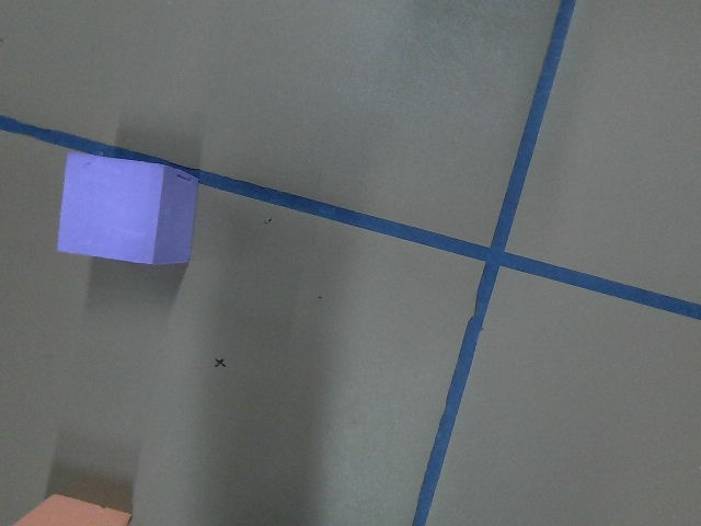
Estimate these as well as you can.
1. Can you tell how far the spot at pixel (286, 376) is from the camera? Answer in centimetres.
35.7 cm
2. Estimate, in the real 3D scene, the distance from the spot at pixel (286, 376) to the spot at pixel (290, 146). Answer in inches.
6.4 in
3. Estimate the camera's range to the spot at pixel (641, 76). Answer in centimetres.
34.4 cm
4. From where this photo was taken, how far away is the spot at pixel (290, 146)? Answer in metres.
0.353 m
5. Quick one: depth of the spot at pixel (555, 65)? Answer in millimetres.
346 mm
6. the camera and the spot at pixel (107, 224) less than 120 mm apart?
no
